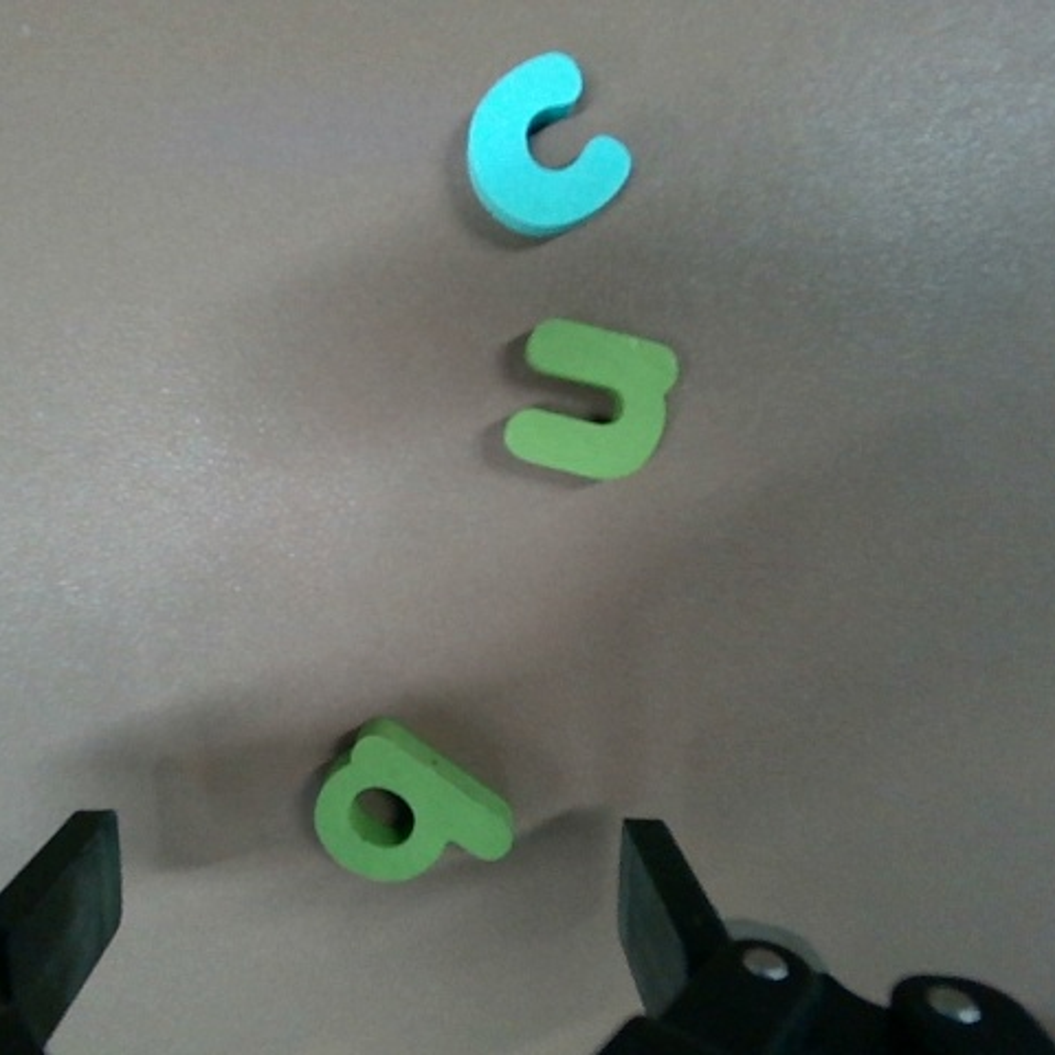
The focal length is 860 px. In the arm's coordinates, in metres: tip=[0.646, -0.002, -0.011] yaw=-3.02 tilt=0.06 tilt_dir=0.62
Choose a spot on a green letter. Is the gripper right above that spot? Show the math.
Green letter: at (407, 807)
Where the gripper would land: (371, 859)
Offset right in the image ≈ 0.008 m
Offset up in the image ≈ 0.014 m
Image right, in the arm's axes = (cos(yaw), sin(yaw)) = (cos(-3.02), sin(-3.02)) = (-0.993, -0.121)
Image up, in the arm's axes = (-sin(yaw), cos(yaw)) = (0.121, -0.993)
Move = offset right * image right + offset up * image up = 0.008 * (-0.993, -0.121) + 0.014 * (0.121, -0.993) = (-0.006, -0.015) m
Goal = tip + move = (0.646, -0.002) + (-0.006, -0.015) = (0.640, -0.017) m
Length of the move = sqrt((-0.006)^2 + (-0.015)^2) = 0.016 m
Lined up (within 0.02 m)? 0.016 < 0.02, so yes
